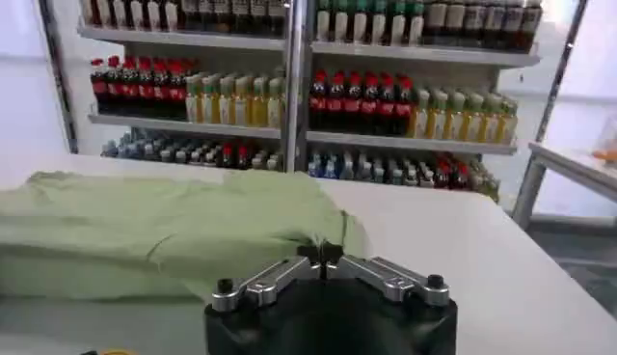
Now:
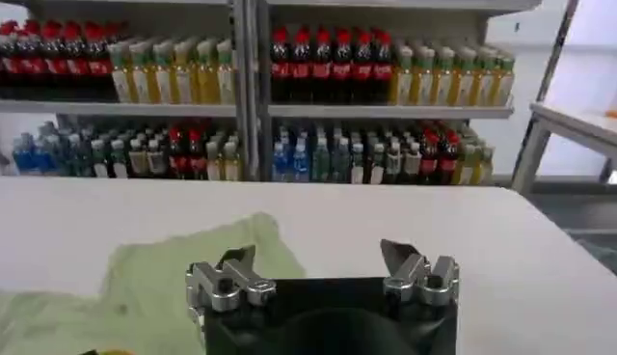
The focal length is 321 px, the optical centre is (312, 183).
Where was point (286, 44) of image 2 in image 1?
[325, 83]
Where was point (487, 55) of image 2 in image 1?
[493, 101]
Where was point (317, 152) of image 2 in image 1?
[344, 173]
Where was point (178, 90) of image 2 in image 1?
[235, 114]
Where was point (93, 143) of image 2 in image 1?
[161, 152]
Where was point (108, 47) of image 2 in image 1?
[186, 79]
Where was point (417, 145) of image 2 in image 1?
[431, 173]
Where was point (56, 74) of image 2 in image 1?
[144, 97]
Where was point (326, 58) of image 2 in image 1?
[356, 96]
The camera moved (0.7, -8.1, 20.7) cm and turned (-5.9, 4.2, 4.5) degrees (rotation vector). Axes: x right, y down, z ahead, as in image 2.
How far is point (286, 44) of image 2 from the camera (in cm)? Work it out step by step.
Same point in image 1: (325, 83)
Lens distortion: small
With the camera's turn undone = (325, 83) rotated by (5.9, -4.2, -4.5) degrees = (292, 46)
Parallax in x = 292 - 286 = 6 px, too small to triangulate
Depth ≈ 107.3 cm
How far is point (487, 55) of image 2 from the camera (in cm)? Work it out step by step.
Same point in image 1: (493, 101)
Lens distortion: small
With the camera's turn undone = (493, 101) rotated by (5.9, -4.2, -4.5) degrees = (461, 55)
Parallax in x = 461 - 487 = -26 px
Pixels from centre = 461 - 312 = 149 px
Depth = (focal length × move right - pixels from centre × move ahead) / parallax = (321 × 0.7 - 149 × 20.7) / (-26) = (224.7 - 3084.3) / (-26) = -2859.6 / (-26) = 110.0 cm
